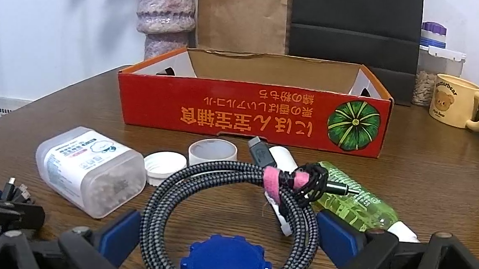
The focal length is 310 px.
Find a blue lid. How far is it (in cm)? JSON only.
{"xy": [222, 263], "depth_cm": 17.0}
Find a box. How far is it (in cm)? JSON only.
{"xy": [283, 99], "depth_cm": 33.2}
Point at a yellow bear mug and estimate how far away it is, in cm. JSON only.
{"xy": [457, 101], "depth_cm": 43.1}
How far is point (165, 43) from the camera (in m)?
0.650
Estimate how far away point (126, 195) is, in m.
0.244
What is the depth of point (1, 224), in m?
0.131
